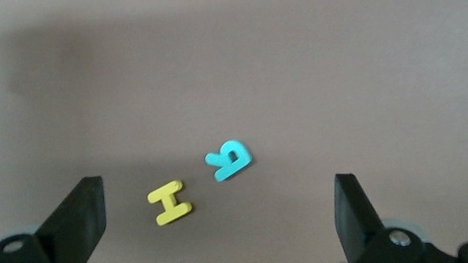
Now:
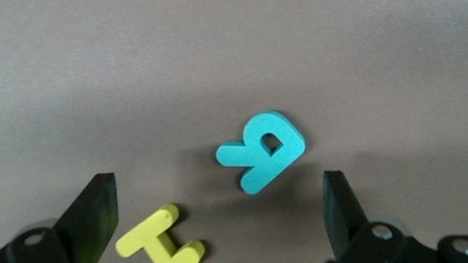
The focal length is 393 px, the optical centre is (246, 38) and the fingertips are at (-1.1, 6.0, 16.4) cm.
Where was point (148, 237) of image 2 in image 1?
[164, 194]
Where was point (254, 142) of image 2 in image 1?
[224, 154]
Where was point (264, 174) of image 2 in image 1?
[227, 171]
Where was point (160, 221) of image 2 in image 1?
[171, 187]
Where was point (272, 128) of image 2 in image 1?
[235, 149]
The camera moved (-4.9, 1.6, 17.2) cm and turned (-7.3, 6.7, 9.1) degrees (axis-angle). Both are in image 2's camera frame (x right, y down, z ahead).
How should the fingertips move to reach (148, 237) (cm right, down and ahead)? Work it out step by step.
Same point in image 1: (164, 194)
Lens distortion: small
With the camera's turn undone = (164, 194) rotated by (7.3, -6.7, -9.1) degrees = (141, 156)
Shift in y = 156 - 237 = -81 px
Pixels from centre = 156 - 38 = 118 px
Depth = (focal length * move down - pixels from centre * move ahead) / shift = (393 * 1.6 - 118 * 17.2) / (-81) = (628.8 - 2029.6) / (-81) = -1400.8 / (-81) = 17.3 cm
Right of the camera ~ -4.4 cm
Down from the camera ~ 8.9 cm
From the fingertips = (right, down, depth) - fingertips = (-4.4, 8.9, 17.3) - (-1.1, 6.0, 16.4) = (-3.3, 2.9, 0.9) cm
Between the fingers? no
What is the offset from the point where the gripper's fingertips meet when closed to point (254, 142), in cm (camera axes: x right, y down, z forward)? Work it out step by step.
Same point in image 1: (224, 154)
Lens distortion: small
With the camera's turn undone = (224, 154) rotated by (7.3, -6.7, -9.1) degrees = (193, 108)
Shift in x = 193 - 254 = -61 px
Pixels from centre = 193 - 246 = -53 px
Depth = (focal length * move right - pixels from centre * move ahead) / shift = (393 * (-4.9) - (-53) * 17.2) / (-61) = (-1925.7 - (-911.6)) / (-61) = -1014.1 / (-61) = 16.6 cm
Right of the camera = (x - centre x) * depth / focal length = (254 - 246) * 16.6 / 393 = 0.3 cm
Down from the camera = (y - centre y) * depth / focal length = (142 - 38) * 16.6 / 393 = 4.4 cm
From the fingertips = (right, down, depth) - fingertips = (0.3, 4.4, 16.6) - (-1.1, 6.0, 16.4) = (1.4, -1.6, 0.2) cm
Between the fingers? maybe
